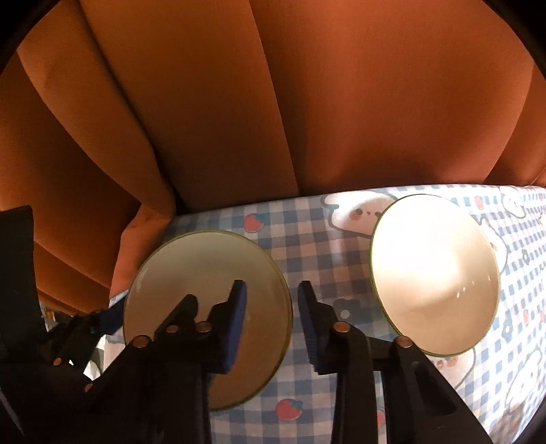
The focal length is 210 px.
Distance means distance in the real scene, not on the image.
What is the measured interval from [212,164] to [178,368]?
6.33 inches

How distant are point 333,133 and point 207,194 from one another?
0.140 meters

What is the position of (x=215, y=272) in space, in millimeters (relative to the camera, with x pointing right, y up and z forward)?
(-40, -27, 143)

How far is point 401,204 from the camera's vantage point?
0.136m

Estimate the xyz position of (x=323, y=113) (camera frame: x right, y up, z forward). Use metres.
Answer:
(0.042, 0.099, 0.148)

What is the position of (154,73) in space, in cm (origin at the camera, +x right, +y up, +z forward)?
(-7.2, 9.8, 8.5)

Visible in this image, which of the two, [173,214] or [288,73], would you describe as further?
[173,214]

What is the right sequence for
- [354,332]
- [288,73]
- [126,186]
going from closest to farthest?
1. [354,332]
2. [288,73]
3. [126,186]

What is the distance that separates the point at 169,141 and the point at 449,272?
26.4 centimetres

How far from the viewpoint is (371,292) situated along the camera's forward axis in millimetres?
175

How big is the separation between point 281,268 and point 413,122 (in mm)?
198

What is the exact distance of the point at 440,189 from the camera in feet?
0.709

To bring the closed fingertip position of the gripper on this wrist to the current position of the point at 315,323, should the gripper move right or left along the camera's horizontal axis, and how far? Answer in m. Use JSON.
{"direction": "right", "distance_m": 0.017}

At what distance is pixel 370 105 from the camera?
0.453ft

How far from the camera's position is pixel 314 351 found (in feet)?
0.235

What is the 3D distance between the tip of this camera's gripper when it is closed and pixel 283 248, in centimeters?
8.7

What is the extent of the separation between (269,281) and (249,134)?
112mm

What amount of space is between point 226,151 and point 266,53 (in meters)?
0.087

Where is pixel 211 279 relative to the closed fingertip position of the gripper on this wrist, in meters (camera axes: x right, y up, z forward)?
(-0.044, 0.004, 0.013)

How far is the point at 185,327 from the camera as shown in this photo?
0.244ft

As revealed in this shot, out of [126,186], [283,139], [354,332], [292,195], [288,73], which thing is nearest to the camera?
[354,332]

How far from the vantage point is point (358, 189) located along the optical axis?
0.240 m

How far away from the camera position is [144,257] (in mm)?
197

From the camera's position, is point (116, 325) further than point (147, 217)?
No

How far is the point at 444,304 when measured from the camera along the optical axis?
0.129m

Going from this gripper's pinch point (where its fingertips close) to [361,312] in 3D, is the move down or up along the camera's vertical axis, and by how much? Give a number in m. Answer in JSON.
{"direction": "down", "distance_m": 0.034}

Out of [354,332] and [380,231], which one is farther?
[380,231]
